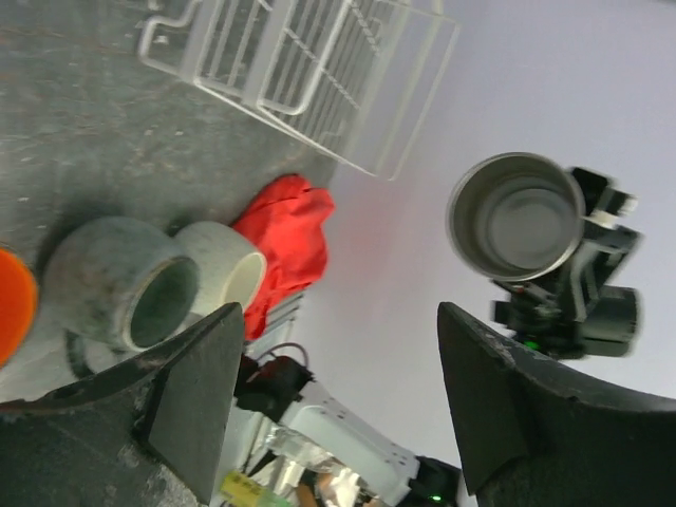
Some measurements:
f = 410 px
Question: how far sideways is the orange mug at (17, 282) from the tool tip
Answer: 15.9 centimeters to the left or so.

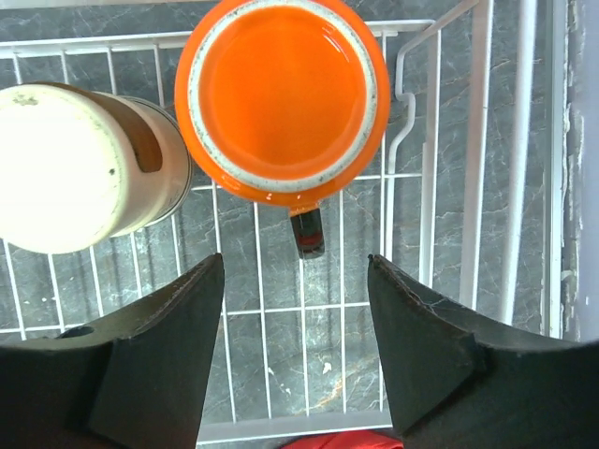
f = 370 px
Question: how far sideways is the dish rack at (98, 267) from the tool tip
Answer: 15.1 centimeters to the left or so.

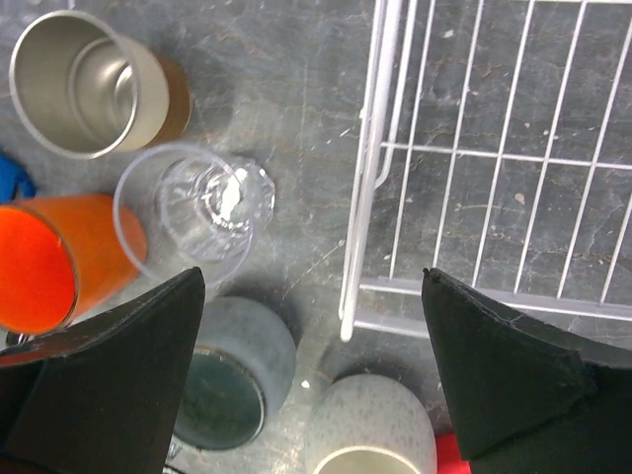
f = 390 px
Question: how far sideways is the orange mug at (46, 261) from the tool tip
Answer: 21.0 centimeters to the left or so.

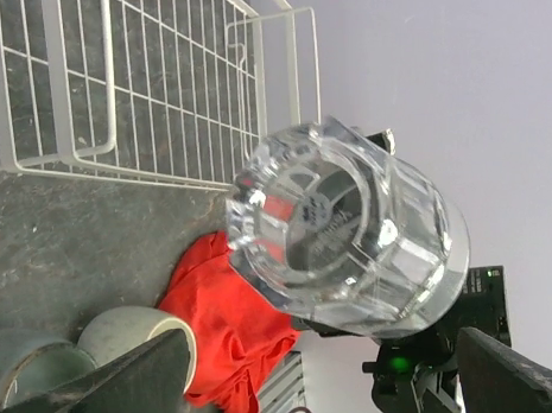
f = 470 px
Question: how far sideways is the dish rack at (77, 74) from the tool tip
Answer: 22.6 centimeters to the left or so.

